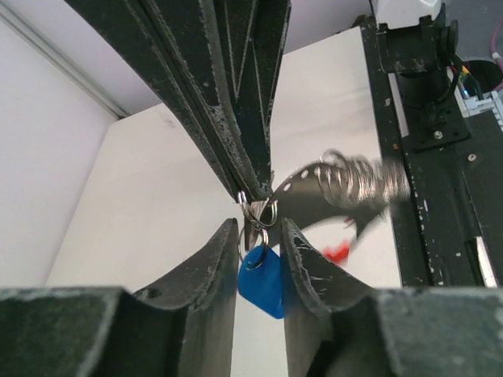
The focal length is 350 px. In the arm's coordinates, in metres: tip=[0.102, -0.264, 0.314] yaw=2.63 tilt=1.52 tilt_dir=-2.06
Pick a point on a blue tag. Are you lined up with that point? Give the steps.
Blue tag: pixel (259, 282)
Spot straight below the gripper: (394, 350)
Error right in the image ≈ 0.002 m
Error up in the image ≈ -0.026 m, after correcting for the viewing angle (in raw pixels, the point is above the landing spot)
Image right, in the arm's axes = (cos(yaw), sin(yaw)) = (cos(2.63), sin(2.63)) = (-0.872, 0.490)
Image up, in the arm's axes = (-sin(yaw), cos(yaw)) = (-0.490, -0.872)
Move = error right * image right + error up * image up = 0.002 * (-0.872, 0.490) + (-0.026) * (-0.490, -0.872) = (0.011, 0.024) m
New position = tip + move = (0.102, -0.264) + (0.011, 0.024) = (0.113, -0.240) m
Length of the move = sqrt(0.011^2 + 0.024^2) = 0.026 m
Lined up (within 0.02 m)? 0.026 >= 0.02, so no
